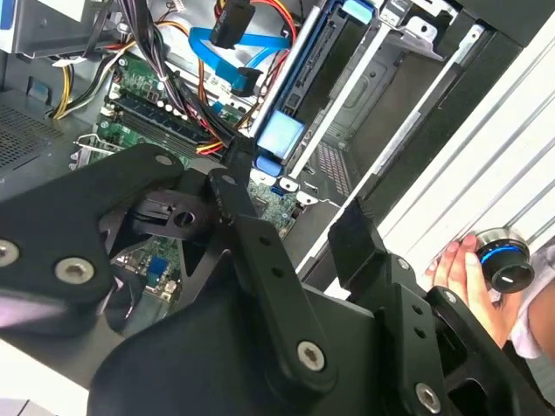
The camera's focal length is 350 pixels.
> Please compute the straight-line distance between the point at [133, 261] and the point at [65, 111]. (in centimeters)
19.5
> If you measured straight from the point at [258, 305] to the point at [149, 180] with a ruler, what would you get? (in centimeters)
4.6
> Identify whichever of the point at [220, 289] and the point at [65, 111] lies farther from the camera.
point at [65, 111]
